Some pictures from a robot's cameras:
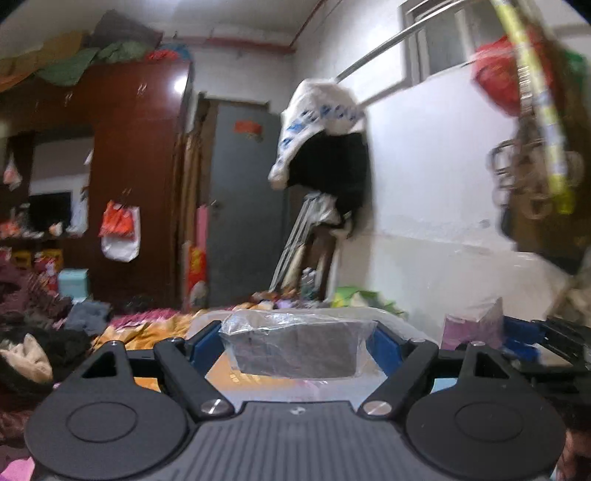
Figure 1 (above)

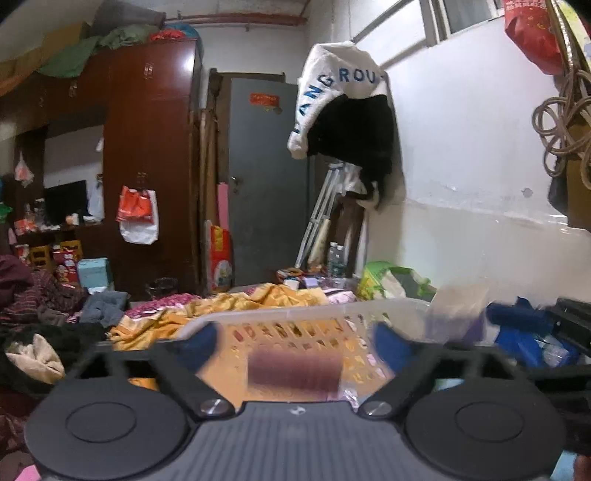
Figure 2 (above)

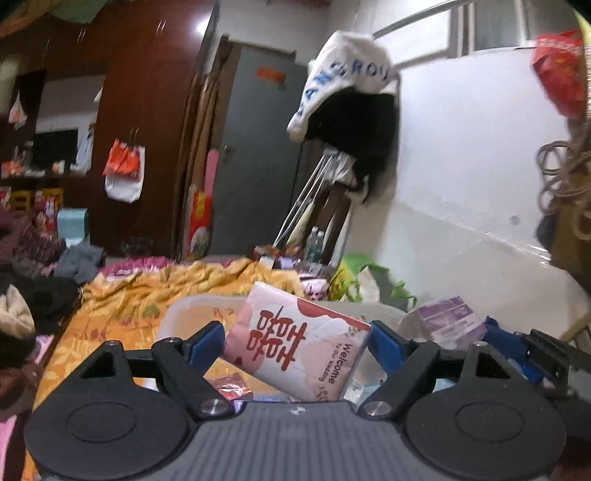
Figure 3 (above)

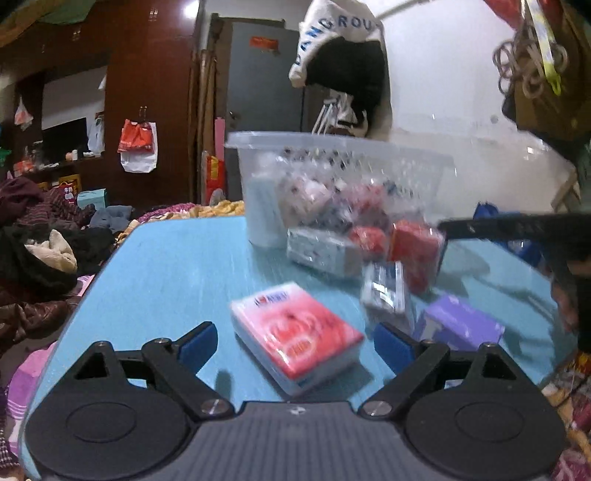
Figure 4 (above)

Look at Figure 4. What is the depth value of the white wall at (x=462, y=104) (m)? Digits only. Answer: 0.74
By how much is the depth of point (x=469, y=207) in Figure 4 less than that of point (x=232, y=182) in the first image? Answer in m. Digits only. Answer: 1.66
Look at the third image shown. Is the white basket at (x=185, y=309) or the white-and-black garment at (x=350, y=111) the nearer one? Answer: white basket
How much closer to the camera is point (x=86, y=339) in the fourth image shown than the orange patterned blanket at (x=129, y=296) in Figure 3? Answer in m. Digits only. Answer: 0.69
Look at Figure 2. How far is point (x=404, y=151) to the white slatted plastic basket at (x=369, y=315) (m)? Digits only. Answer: 1.03
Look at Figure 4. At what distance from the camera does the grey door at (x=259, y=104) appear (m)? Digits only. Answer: 2.29
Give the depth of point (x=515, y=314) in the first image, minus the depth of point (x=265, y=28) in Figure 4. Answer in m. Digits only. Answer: -1.32
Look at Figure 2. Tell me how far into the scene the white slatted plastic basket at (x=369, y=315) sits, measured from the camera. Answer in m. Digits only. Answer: 0.31
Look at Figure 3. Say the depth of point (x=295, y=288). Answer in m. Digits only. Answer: 1.06
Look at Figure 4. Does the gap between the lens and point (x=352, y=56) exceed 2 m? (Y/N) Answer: N
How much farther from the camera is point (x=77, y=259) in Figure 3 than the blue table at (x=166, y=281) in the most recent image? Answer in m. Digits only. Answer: 0.73
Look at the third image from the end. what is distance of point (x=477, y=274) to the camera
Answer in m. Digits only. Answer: 0.75
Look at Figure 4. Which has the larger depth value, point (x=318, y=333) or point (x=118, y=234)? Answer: point (x=118, y=234)
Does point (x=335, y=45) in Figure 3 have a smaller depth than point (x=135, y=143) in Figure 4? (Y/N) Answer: Y
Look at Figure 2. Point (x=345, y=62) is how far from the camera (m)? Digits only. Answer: 1.01
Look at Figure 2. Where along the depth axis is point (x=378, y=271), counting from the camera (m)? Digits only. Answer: 1.07
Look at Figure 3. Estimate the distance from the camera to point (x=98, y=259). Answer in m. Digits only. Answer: 1.03
